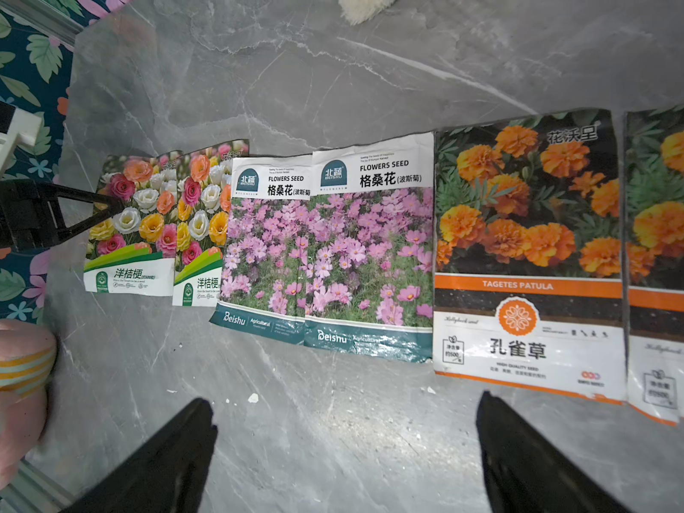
Prompt: The surface at <63, 114> is it farther from camera than the surface at <4, 204>?
Options: Yes | No
Response: Yes

Prompt: The surface at <210, 448> is it farther from camera than the surface at <583, 109>?
Options: Yes | No
Response: No

Prompt: What's the camera's distance to the surface at <608, 385>?
Options: 18 cm | 12 cm | 26 cm
Response: 18 cm

Prompt: In terms of depth, which comes first from the camera: the surface at <154, 150> or the surface at <365, 466>?
Options: the surface at <154, 150> | the surface at <365, 466>
Response: the surface at <365, 466>

Prompt: what's the real distance the surface at <63, 114> to the surface at <154, 150>
Options: 34 cm | 59 cm | 20 cm
Response: 34 cm

Prompt: From the surface at <608, 385>, how far is the surface at <4, 204>?
Options: 80 cm | 51 cm
Response: 51 cm

